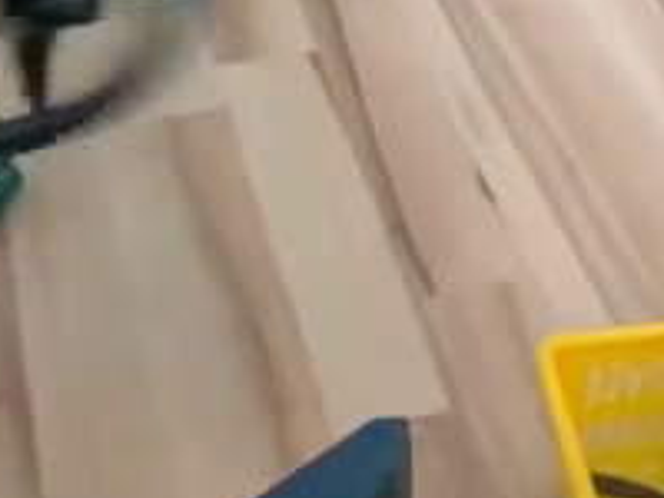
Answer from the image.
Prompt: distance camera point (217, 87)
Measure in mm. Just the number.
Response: 488

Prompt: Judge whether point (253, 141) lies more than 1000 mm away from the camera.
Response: no

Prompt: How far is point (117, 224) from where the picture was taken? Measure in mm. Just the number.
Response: 434

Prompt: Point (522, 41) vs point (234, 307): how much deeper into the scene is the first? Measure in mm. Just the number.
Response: 108

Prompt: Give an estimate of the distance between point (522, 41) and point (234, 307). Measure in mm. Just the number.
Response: 206

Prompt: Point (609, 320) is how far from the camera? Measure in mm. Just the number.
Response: 398

